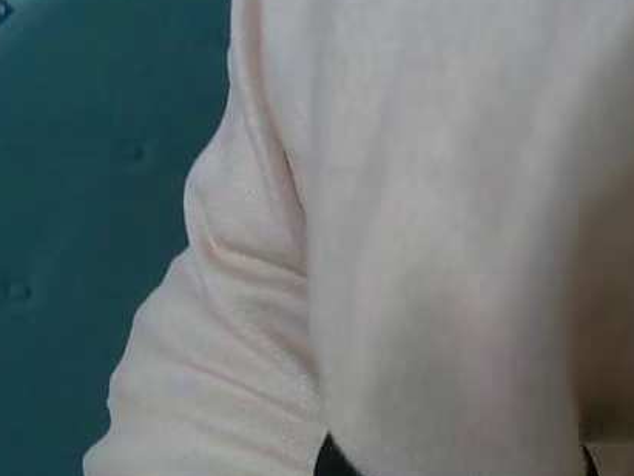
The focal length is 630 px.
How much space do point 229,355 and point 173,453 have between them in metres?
0.02

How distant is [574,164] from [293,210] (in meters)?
0.06

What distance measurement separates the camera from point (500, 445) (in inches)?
2.36

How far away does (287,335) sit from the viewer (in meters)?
0.12

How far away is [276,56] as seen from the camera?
0.296 ft

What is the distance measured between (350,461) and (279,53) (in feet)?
0.18

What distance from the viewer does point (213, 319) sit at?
0.421 ft

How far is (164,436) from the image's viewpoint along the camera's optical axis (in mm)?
126

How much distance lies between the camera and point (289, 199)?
11.0 cm

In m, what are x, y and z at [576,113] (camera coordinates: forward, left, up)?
(0.060, -0.026, 0.012)

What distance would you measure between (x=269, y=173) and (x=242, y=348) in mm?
35

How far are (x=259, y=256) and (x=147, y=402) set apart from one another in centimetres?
4.3

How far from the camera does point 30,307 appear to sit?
73.6 centimetres

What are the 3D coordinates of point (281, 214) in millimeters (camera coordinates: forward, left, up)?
(113, 6, 4)

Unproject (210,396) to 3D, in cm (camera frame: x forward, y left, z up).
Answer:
(12.3, 2.0, -3.1)

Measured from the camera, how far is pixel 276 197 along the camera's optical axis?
11.1 cm

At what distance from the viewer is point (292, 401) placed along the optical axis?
0.12 m
